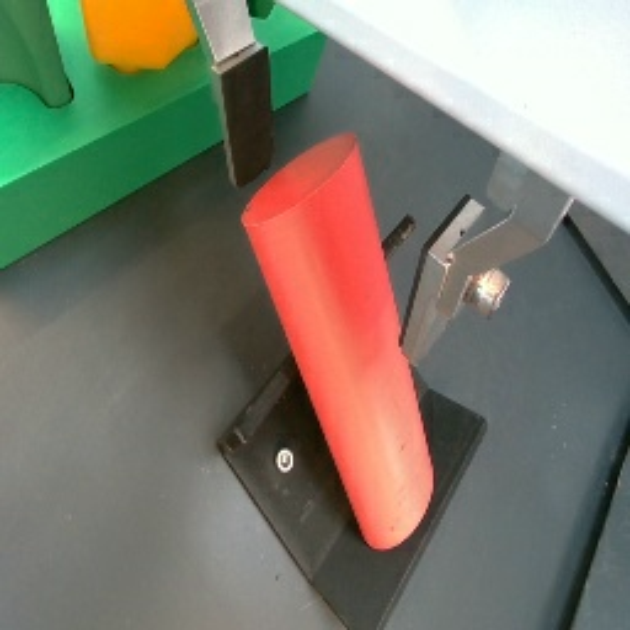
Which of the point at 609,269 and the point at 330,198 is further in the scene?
the point at 609,269

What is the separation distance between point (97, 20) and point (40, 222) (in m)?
0.08

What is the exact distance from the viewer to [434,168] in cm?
31.6

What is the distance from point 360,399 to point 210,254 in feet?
0.41

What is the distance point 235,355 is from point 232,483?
0.06m

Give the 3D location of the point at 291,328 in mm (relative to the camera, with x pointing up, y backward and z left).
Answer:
(-4, -148, 6)

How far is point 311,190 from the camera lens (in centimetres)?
12.8

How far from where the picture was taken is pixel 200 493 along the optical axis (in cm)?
20.8

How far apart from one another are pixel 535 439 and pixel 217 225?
0.26 metres

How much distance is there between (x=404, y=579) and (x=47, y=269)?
22.6 cm

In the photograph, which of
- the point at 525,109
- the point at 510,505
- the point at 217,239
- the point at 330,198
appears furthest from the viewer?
the point at 510,505

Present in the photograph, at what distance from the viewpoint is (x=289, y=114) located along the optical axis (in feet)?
0.92

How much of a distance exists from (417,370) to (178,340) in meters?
0.16

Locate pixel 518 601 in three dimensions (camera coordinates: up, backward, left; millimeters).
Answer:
(-144, -255, -141)

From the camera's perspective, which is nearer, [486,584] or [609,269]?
[486,584]

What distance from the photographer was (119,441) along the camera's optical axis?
200mm

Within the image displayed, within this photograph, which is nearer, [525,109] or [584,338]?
[525,109]

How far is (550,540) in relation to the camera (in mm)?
274

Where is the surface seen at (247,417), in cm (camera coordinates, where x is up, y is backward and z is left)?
(-3.1, -15.6, 2.5)

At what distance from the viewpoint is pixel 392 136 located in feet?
1.01

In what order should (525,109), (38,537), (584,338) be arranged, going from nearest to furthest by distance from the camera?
(525,109), (38,537), (584,338)

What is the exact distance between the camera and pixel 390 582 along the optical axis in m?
0.20

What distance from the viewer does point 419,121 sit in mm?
322
